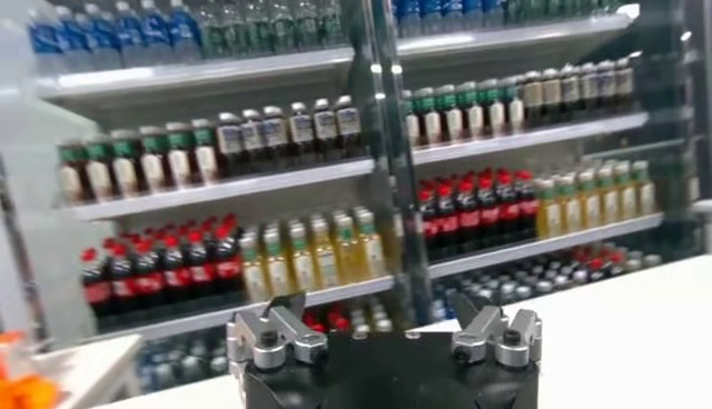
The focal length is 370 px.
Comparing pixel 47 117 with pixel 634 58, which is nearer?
pixel 47 117

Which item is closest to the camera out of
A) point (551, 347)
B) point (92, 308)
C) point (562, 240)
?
point (551, 347)

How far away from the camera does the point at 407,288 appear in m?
1.045

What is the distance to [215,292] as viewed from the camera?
1068mm

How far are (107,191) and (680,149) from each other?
176.4cm

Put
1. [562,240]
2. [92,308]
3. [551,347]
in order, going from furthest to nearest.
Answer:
[562,240] → [92,308] → [551,347]

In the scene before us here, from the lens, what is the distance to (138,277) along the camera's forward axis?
3.342 ft

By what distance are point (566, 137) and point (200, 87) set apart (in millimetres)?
1185

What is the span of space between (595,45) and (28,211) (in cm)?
190.5

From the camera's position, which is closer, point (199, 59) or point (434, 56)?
point (199, 59)

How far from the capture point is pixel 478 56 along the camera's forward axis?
1.298 m

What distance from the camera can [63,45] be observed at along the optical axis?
975mm

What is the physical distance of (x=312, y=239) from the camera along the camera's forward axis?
3.700 ft

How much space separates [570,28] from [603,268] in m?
0.817

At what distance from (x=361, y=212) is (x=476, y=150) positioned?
41.9 centimetres

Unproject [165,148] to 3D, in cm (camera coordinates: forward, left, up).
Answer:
(103.7, 54.3, 17.6)

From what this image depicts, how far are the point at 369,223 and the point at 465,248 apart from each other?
32.8cm

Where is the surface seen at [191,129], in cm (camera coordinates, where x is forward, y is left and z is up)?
(104.7, 47.0, 23.1)

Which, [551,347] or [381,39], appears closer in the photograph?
[551,347]

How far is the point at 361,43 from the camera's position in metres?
1.041

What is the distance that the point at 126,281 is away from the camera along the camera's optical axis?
1.012 metres

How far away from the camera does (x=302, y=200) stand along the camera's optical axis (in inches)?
54.27

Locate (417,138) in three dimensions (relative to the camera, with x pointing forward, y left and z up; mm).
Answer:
(1153, -193, 226)
